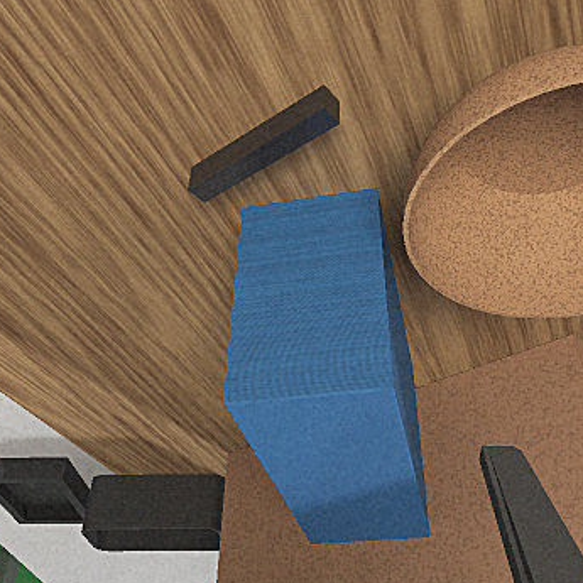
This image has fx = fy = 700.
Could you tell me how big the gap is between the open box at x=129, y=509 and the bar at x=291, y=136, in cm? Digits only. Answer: 27.8
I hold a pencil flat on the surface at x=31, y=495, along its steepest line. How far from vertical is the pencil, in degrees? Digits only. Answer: 89
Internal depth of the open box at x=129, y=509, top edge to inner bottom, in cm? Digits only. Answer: 3.4
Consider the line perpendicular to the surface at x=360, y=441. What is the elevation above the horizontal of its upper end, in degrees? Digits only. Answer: 90
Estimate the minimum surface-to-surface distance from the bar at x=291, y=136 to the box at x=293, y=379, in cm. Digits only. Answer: 1.9
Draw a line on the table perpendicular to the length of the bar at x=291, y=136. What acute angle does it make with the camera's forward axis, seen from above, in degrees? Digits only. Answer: 39
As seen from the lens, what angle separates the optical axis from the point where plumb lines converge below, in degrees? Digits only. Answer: 53
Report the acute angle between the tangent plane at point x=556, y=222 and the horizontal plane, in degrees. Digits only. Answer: 47
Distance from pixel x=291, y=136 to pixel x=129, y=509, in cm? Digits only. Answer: 33.3
